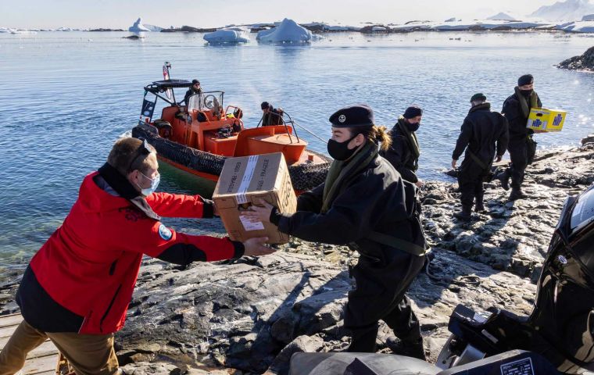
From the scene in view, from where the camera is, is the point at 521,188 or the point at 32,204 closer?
the point at 521,188

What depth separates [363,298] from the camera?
8.98ft

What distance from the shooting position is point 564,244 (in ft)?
6.98

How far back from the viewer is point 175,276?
526 centimetres

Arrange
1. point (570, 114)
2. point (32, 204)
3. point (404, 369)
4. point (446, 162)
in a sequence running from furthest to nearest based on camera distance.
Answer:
point (570, 114), point (446, 162), point (32, 204), point (404, 369)

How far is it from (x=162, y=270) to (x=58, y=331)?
3.43m

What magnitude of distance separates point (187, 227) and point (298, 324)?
685 cm

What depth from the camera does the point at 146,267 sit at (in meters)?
6.30

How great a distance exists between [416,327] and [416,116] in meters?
2.96

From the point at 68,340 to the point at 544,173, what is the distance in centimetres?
1006

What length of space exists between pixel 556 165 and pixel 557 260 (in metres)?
9.81

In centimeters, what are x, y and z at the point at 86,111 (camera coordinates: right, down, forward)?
(-1239, -448, 2523)

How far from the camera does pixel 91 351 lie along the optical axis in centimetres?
262

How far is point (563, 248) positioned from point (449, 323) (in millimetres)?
809

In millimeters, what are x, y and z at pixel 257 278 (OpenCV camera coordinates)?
(-423, 976, 4602)

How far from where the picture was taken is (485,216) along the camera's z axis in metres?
7.13

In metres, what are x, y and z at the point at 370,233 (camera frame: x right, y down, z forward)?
(0.45, 0.28, 2.60)

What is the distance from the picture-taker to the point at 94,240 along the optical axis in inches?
92.8

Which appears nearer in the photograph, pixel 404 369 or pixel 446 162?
pixel 404 369

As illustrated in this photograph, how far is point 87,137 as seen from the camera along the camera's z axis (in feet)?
65.8

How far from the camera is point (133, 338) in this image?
3.72 metres

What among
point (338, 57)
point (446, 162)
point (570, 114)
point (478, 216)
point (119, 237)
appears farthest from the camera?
point (338, 57)

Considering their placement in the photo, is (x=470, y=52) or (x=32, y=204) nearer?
(x=32, y=204)
